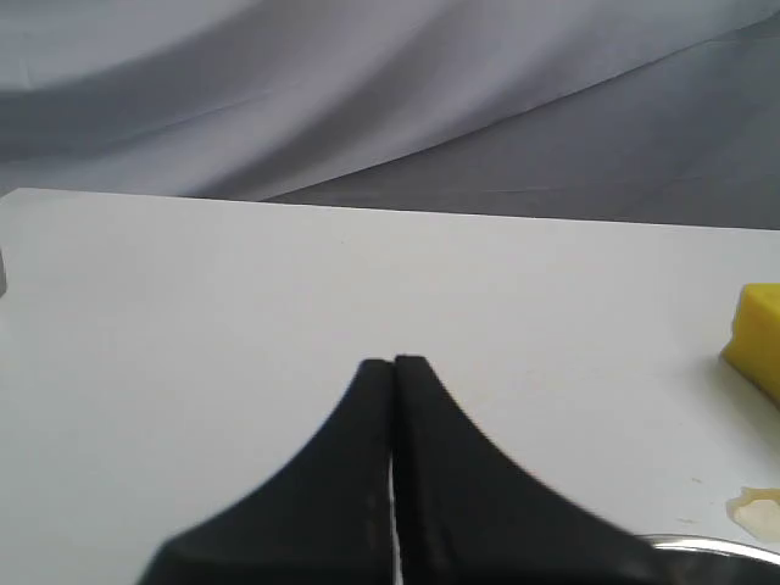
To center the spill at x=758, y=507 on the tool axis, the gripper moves 0.204 m right and 0.171 m down.
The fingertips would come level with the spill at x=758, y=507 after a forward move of 0.166 m.
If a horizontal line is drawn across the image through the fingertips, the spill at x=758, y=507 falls below it.
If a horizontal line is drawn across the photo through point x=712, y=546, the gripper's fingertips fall above it.
